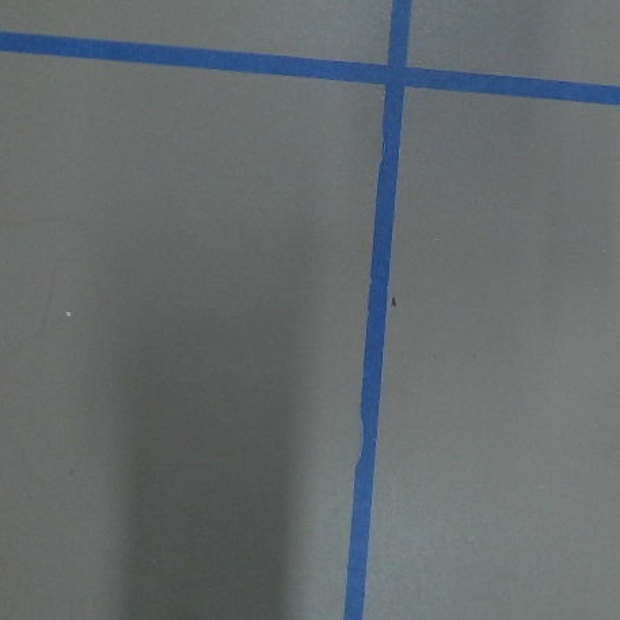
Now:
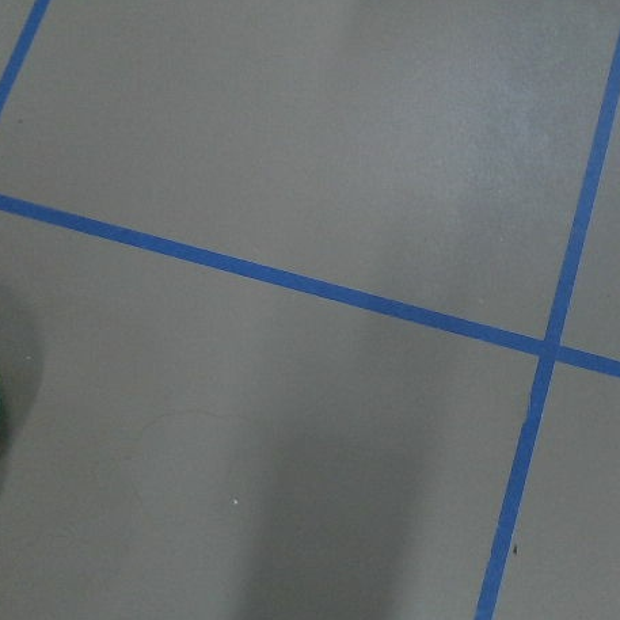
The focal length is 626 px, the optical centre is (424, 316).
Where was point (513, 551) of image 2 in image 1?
[391, 304]
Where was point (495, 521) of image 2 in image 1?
[367, 277]
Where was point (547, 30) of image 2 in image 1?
out of view
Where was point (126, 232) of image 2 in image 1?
out of view
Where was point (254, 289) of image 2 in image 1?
[27, 66]
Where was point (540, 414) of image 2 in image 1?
[397, 151]
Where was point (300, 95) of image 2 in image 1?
out of view
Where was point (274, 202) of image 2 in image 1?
out of view
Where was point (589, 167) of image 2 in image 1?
out of view
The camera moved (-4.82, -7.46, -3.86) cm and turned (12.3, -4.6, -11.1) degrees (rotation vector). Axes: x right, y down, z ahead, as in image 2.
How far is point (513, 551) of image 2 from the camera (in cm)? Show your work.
Same point in image 1: (391, 304)
Lens distortion: small
Corrected for the turn = (391, 304) rotated by (-12.3, 4.6, 11.1) degrees = (431, 438)
Shift in y = 438 - 551 = -113 px
Pixels from centre = 438 - 316 = 122 px
Depth = (focal length * move down - pixels from centre * move ahead) / shift = (626 * (-7.46) - 122 * (-3.86)) / (-113) = (-4669.96 - (-470.92)) / (-113) = -4199.04 / (-113) = 37.2 cm
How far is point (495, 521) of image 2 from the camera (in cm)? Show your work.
Same point in image 1: (367, 277)
Lens distortion: small
Corrected for the turn = (367, 277) rotated by (-12.3, 4.6, 11.1) degrees = (413, 406)
Shift in y = 406 - 521 = -115 px
Pixels from centre = 406 - 316 = 90 px
Depth = (focal length * move down - pixels from centre * move ahead) / shift = (626 * (-7.46) - 90 * (-3.86)) / (-115) = (-4669.96 - (-347.4)) / (-115) = -4322.56 / (-115) = 37.6 cm
